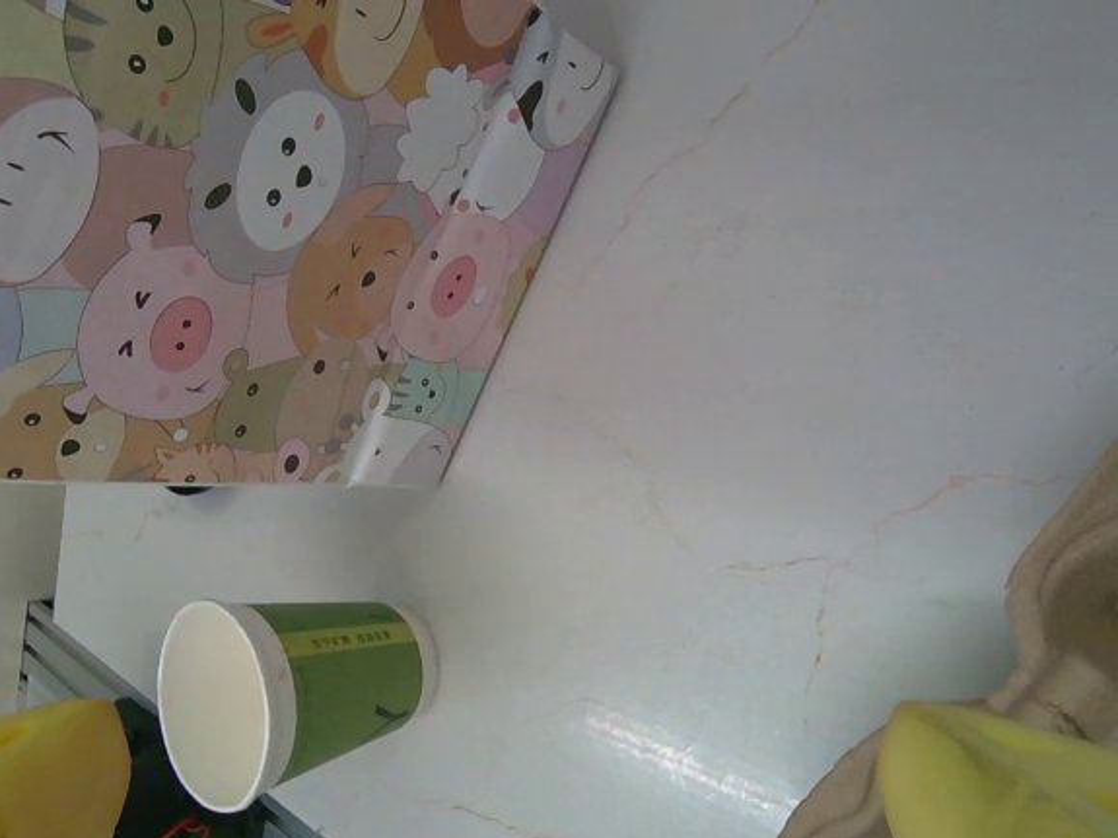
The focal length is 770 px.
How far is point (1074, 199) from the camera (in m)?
0.23
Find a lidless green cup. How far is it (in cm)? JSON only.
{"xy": [273, 691], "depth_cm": 29.8}
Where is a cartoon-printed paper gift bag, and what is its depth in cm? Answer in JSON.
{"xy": [199, 242], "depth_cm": 23.5}
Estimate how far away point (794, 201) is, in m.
0.28
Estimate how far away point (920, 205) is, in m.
0.25
